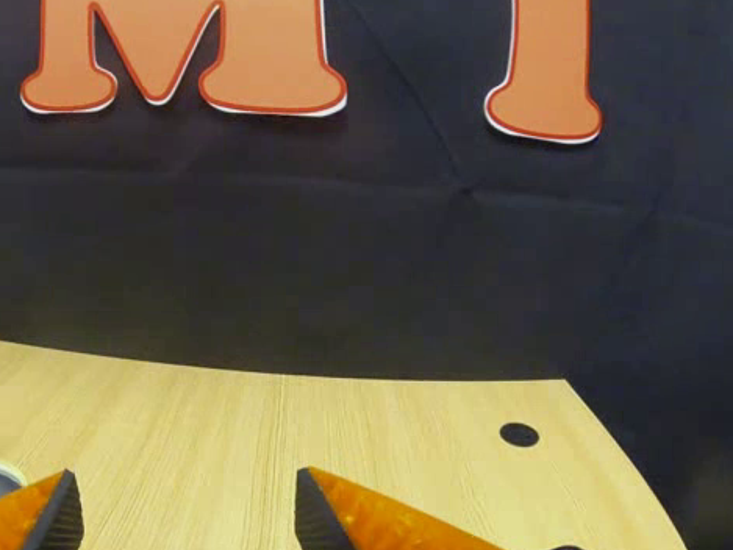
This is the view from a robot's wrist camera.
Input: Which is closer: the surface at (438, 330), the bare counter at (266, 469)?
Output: the bare counter at (266, 469)
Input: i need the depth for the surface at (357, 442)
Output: 21.9 in
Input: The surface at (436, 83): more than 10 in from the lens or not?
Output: yes
